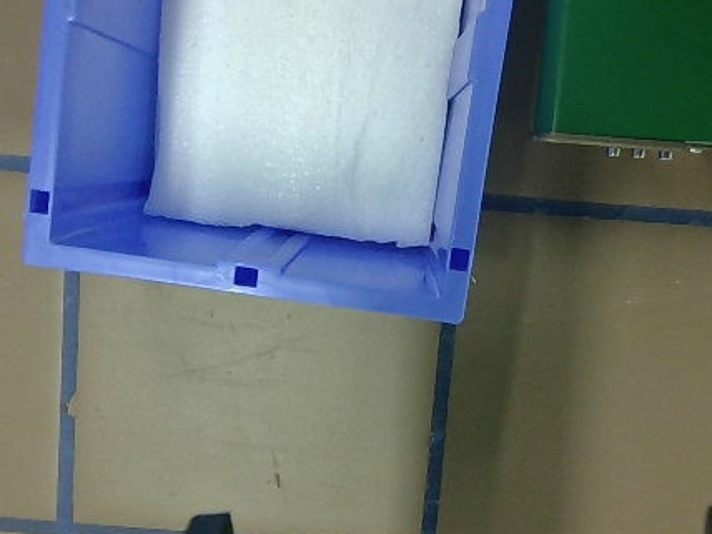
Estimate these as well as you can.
the spot at pixel column 270, row 40 camera distance ... 0.432 m
depth to the spot at pixel column 117, row 252 ... 0.354 m
the spot at pixel column 193, row 0 depth ... 0.429 m
